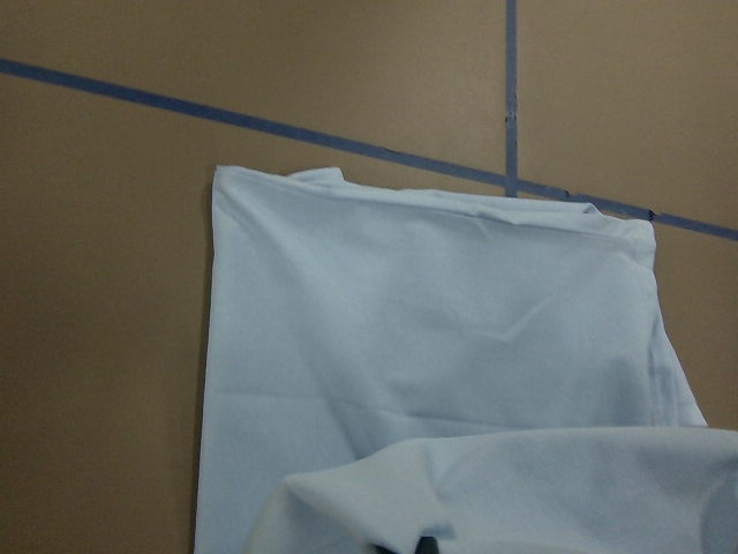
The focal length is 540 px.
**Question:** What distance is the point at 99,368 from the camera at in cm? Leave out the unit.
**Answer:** 31.1

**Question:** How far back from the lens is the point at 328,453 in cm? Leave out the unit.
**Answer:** 32.8

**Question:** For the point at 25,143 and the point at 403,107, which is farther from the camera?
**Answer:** point at 403,107

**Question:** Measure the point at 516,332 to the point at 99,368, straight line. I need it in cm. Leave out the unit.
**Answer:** 26.9

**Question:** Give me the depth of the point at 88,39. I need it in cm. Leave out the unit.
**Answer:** 36.1

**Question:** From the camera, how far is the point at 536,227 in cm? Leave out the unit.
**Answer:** 40.6

